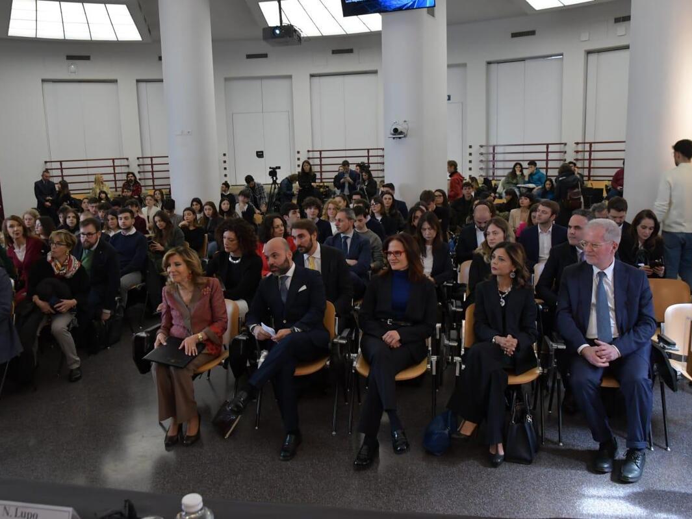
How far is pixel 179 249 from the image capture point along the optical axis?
3.96 meters

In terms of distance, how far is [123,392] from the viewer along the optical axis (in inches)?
182

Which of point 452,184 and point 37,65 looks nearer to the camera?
point 452,184

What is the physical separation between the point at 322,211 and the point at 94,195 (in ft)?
21.0

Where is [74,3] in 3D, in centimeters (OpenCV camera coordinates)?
(-641, -604, 1384)

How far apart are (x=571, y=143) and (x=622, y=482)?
1192cm

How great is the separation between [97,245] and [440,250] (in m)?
3.16

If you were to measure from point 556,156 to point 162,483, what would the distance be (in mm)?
12899

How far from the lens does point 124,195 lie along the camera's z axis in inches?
448

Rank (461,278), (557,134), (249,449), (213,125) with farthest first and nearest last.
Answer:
(557,134)
(213,125)
(461,278)
(249,449)

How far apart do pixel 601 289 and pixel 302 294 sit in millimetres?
1884

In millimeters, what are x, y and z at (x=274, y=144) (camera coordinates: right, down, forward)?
(-1978, -3180, 16302)

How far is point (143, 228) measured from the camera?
8173 mm

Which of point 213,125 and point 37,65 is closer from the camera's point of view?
point 213,125

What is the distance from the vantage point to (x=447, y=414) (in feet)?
11.9

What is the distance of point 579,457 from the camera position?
11.3 ft

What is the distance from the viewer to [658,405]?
409cm

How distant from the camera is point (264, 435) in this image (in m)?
3.82

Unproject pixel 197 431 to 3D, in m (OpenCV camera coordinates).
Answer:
(-0.95, 1.10, 3.77)

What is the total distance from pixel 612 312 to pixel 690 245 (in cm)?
293

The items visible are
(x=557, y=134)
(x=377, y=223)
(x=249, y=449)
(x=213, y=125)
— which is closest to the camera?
(x=249, y=449)

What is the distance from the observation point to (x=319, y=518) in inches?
57.6

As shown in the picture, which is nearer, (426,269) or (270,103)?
(426,269)
